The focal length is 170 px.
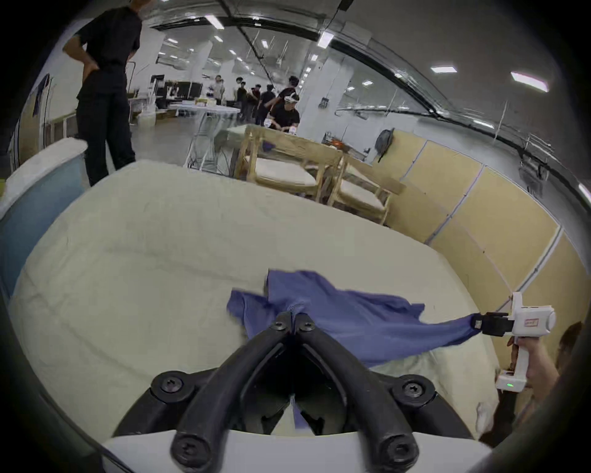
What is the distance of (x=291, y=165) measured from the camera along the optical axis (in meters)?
1.253

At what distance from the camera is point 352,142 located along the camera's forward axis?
6165 millimetres

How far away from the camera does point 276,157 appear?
1533 millimetres

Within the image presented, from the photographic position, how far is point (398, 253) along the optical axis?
713 millimetres

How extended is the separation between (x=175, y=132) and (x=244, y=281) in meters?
4.066

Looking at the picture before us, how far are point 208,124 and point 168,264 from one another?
1449 mm

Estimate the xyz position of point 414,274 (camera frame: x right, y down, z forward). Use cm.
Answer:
(50.7, 15.9, 62.4)

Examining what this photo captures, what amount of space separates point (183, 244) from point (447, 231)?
1.961 metres

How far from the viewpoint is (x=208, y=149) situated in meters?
1.342

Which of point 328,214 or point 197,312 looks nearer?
point 197,312

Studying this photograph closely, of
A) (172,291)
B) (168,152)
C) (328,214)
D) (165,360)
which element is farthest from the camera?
(168,152)

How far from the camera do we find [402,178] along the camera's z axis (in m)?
2.053

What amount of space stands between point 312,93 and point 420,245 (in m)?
6.023

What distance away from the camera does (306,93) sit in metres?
4.583

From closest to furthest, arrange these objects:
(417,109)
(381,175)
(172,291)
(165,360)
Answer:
(165,360), (172,291), (381,175), (417,109)

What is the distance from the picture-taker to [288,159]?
1.554 metres

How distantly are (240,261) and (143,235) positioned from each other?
0.252m

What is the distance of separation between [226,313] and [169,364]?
5.46 inches

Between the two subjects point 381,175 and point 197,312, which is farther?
point 381,175

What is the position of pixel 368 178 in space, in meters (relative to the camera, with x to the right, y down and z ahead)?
(0.483, -0.395, 1.059)

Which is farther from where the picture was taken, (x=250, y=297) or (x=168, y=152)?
(x=168, y=152)

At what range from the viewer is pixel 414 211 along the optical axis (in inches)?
69.14

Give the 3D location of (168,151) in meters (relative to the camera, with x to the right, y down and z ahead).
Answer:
(-1.887, -1.272, 1.940)
